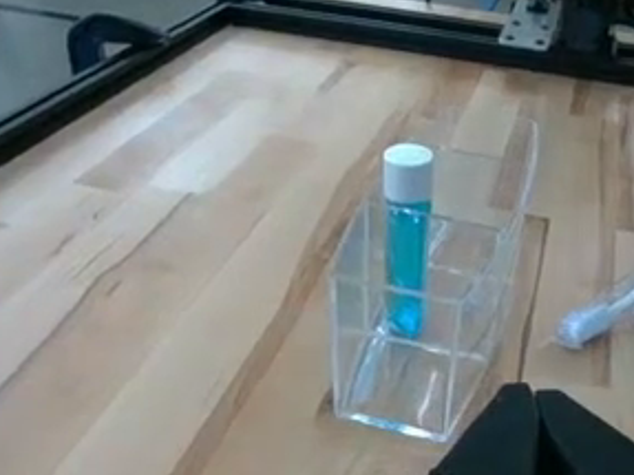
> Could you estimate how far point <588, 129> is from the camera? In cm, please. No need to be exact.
53 cm, roughly.
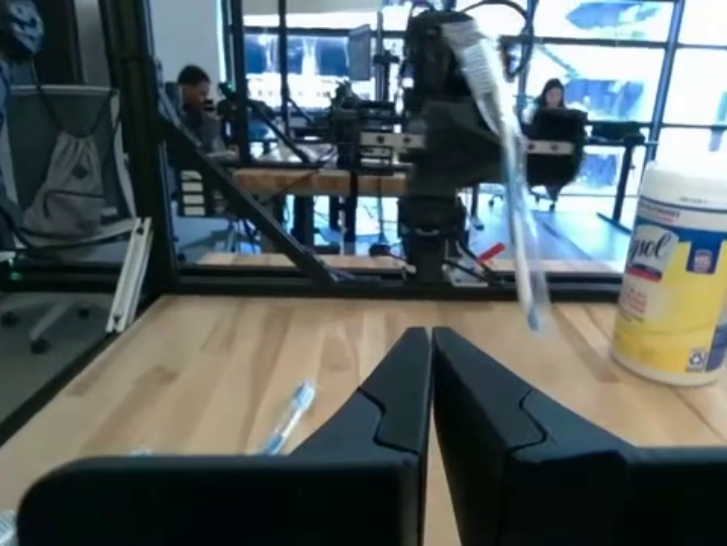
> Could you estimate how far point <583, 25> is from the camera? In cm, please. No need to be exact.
419 cm, roughly.
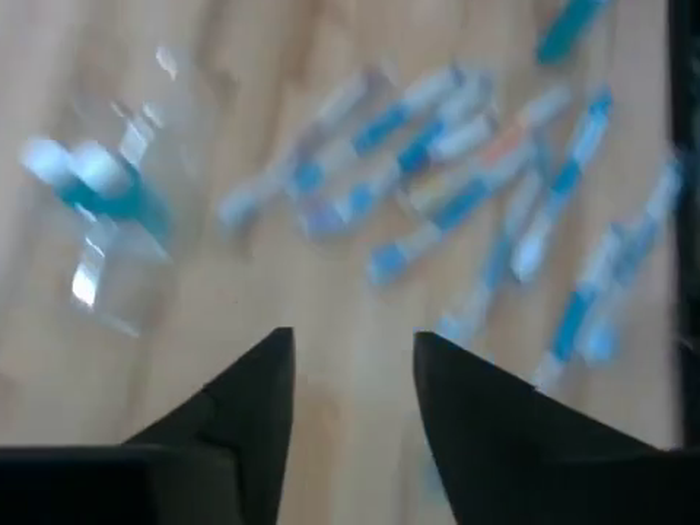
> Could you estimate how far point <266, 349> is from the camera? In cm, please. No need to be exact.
9 cm, roughly.
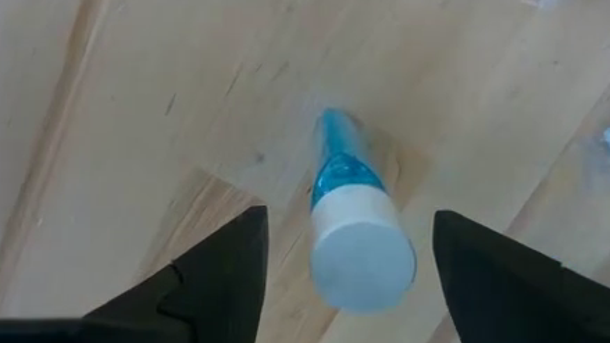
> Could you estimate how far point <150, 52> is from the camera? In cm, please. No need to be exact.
15 cm, roughly.
